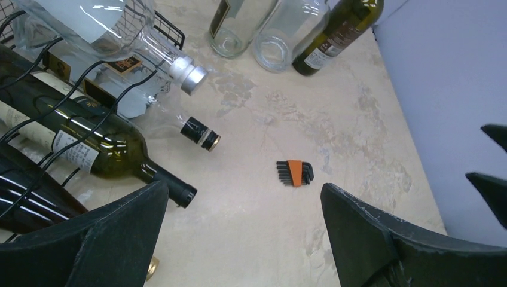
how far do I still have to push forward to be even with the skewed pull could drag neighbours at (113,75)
0.190 m from the fingertips.
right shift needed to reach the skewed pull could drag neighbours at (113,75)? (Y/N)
N
